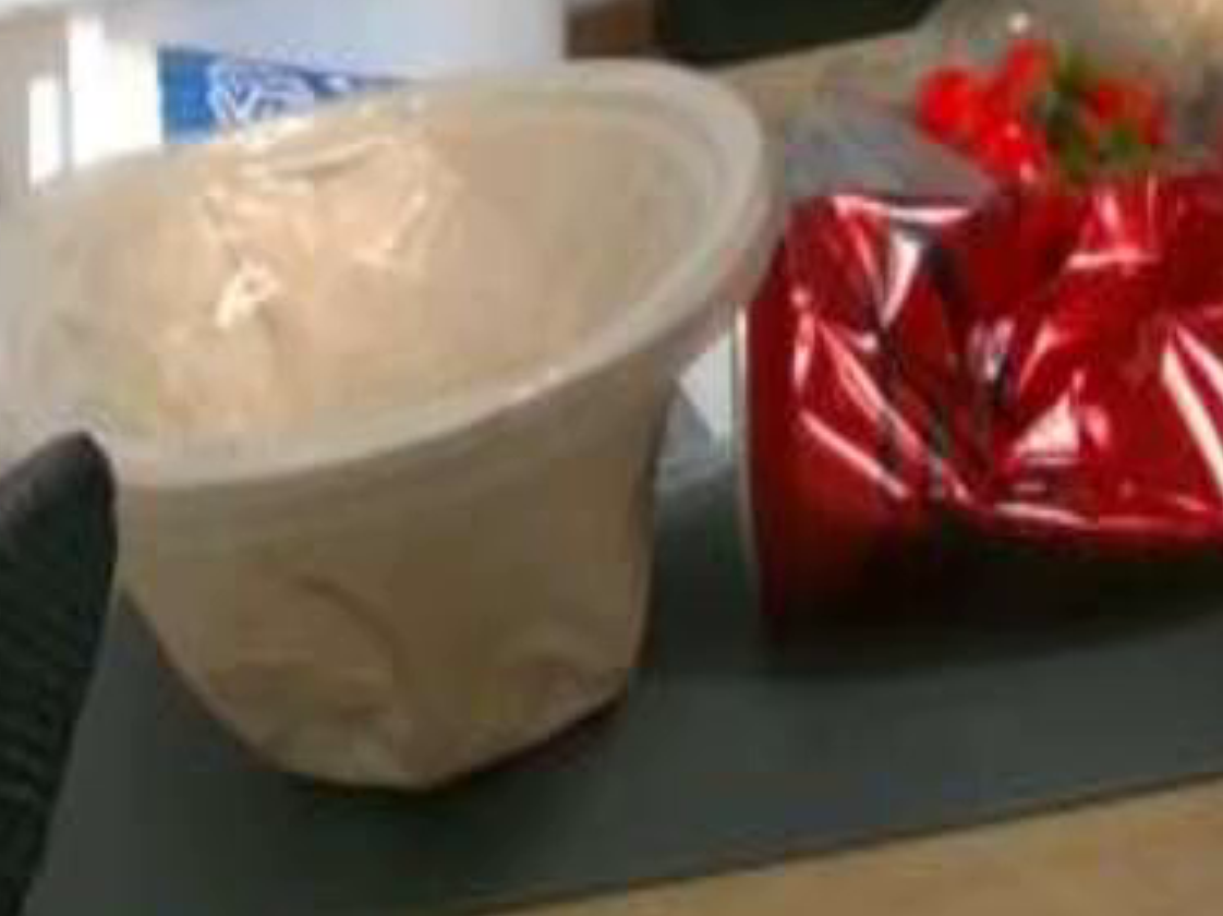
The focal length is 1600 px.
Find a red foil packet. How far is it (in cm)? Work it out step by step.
Pixel: (1146, 361)
Edges: (1058, 187), (1136, 551)
Size in pixels = √((1136 − 1058)² + (551 − 187)²) = 372 px
True size ≈ 6.1 cm
Distance = focal length × true size ÷ size in pixels = 1600 × 6.1 ÷ 372 = 26.2 cm
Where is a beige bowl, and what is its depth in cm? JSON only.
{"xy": [371, 345], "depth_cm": 34.4}
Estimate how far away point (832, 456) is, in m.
0.262
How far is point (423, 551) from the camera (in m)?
0.217
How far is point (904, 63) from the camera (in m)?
0.658
